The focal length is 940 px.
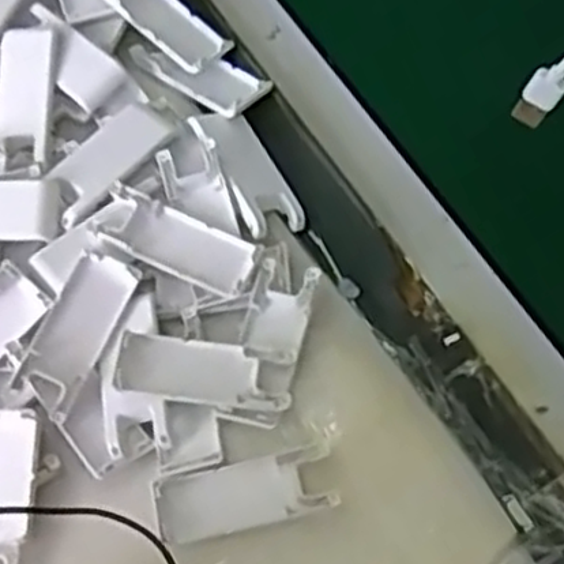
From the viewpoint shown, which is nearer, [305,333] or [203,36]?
[305,333]

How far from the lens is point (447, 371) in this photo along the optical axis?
57.1 centimetres

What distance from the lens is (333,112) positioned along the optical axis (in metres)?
0.665

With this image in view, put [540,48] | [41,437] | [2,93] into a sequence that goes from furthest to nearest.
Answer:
1. [540,48]
2. [2,93]
3. [41,437]

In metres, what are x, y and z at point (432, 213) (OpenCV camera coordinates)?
(0.098, -0.045, 0.611)

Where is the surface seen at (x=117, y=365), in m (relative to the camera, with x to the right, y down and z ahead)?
(-0.097, 0.050, 0.564)

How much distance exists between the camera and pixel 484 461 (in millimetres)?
541

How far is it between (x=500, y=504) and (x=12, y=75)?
427 mm

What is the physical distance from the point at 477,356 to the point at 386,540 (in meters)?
0.132

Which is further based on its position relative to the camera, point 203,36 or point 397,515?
point 203,36

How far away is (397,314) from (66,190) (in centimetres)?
22.3

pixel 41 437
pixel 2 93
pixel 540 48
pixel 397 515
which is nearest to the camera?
pixel 397 515

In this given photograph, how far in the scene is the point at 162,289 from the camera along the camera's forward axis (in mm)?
610

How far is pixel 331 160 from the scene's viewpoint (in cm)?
64.8

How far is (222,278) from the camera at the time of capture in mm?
589

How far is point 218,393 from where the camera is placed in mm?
564

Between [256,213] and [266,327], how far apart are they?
80mm

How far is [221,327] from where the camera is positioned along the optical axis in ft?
1.962

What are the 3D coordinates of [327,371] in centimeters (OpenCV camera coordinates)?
(2.8, 5.4, 56.7)

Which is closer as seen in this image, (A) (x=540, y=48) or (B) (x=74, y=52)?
(B) (x=74, y=52)

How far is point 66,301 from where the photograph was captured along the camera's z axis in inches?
22.81

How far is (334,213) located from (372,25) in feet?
0.767

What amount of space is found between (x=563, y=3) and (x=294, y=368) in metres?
0.420
